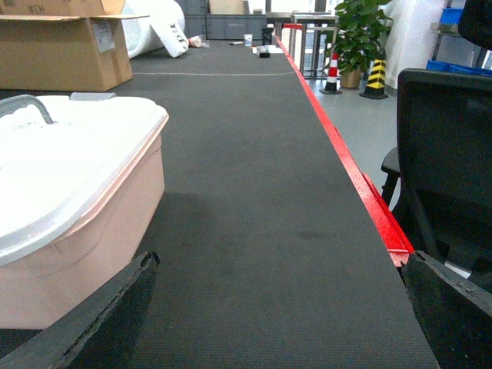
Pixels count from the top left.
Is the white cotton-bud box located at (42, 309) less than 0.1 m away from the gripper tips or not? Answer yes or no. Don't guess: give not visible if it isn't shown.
not visible

